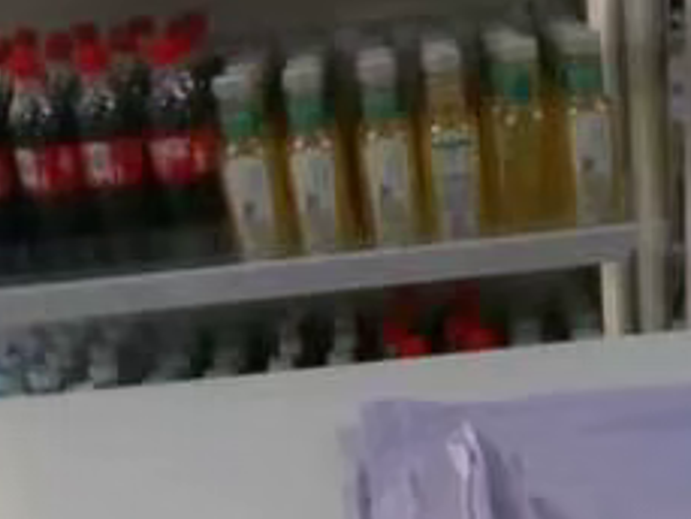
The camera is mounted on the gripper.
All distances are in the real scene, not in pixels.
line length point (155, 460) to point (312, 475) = 8.2 cm
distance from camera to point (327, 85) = 109.8 cm
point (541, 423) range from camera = 42.5 cm
